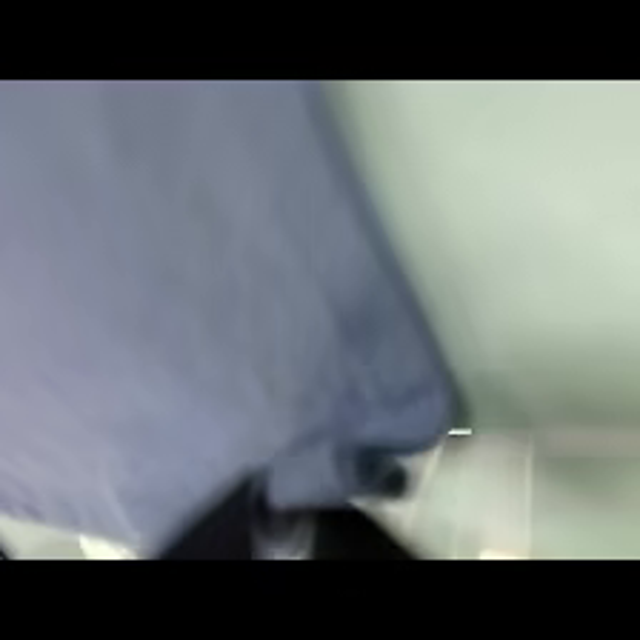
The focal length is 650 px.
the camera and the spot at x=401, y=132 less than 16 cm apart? Yep.
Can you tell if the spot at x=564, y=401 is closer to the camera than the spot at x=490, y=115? Nope.
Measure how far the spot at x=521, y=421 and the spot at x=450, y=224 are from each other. Approx. 5.1 cm.
